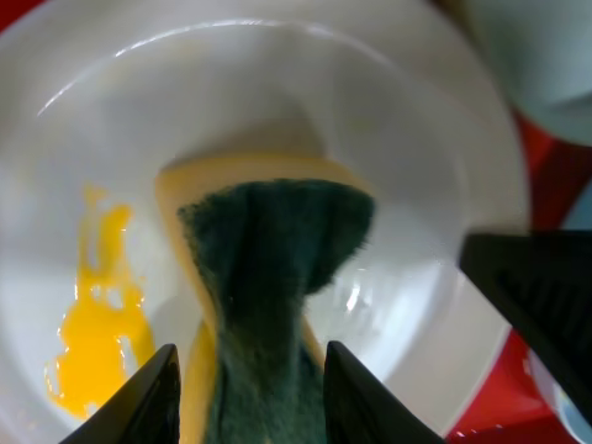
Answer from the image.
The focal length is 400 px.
If the arm reached for the image centre instead of the plate at (115,86), which way would it need to shift to reach the plate at (115,86), right or left?
Left
To look directly at the plate at (115,86), should a person sharing the camera's viewpoint turn right or left?
Left
